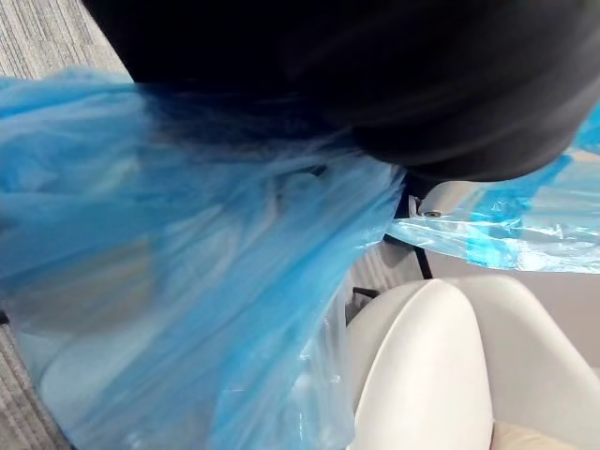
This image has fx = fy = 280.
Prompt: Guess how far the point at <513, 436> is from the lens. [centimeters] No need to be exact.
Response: Roughly 74 centimeters.

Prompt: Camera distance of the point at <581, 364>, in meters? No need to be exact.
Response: Roughly 0.77 meters.

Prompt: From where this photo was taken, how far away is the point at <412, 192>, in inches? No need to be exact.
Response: Roughly 4 inches.

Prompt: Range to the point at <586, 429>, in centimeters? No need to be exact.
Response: Roughly 74 centimeters.

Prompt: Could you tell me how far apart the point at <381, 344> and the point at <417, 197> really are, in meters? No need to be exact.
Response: Roughly 0.60 meters.

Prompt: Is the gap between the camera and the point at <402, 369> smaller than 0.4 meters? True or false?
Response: False.

